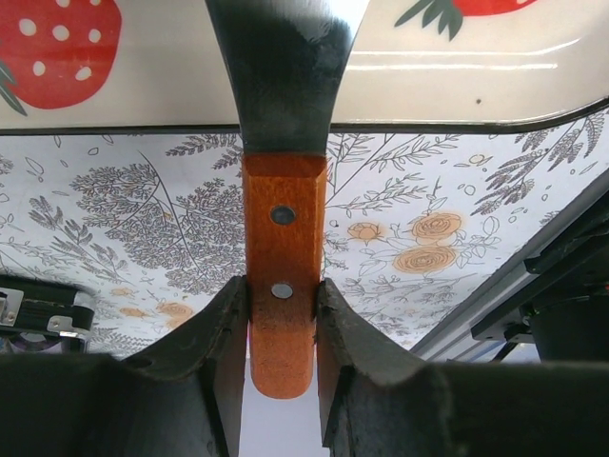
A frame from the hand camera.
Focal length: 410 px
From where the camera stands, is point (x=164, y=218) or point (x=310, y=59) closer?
point (x=310, y=59)
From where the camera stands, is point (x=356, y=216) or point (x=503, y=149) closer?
point (x=503, y=149)
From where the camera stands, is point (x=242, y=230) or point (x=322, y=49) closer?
point (x=322, y=49)
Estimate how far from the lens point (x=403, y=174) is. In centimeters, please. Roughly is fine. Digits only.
19
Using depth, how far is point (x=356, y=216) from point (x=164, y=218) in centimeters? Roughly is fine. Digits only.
10
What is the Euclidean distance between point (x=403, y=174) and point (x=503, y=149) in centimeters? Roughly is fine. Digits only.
4
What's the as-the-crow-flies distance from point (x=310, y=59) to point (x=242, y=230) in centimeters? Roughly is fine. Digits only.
15
